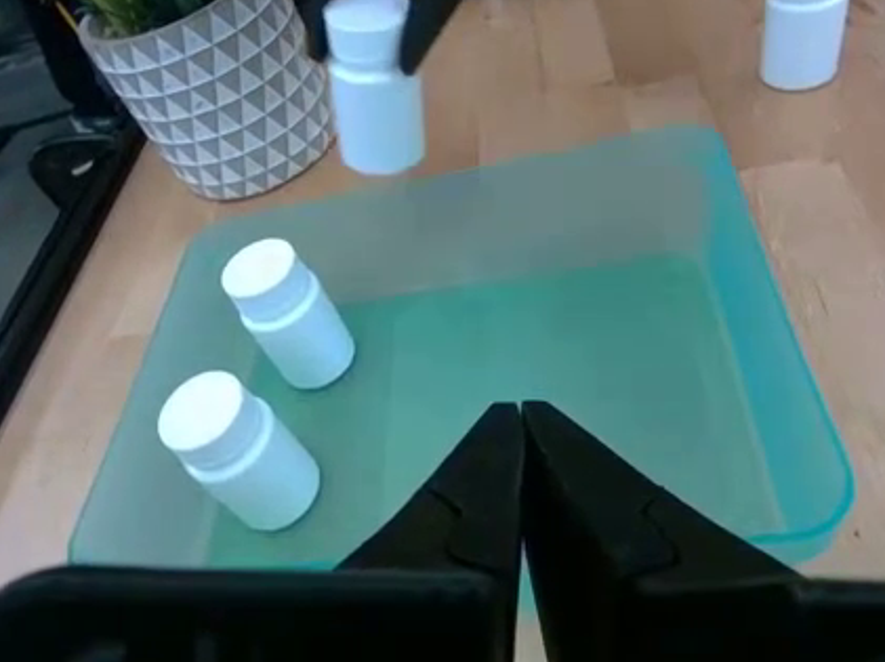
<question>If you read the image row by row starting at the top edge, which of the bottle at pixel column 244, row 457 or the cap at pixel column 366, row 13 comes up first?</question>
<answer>the cap</answer>
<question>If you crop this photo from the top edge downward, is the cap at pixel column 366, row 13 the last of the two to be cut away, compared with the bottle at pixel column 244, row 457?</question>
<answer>no</answer>
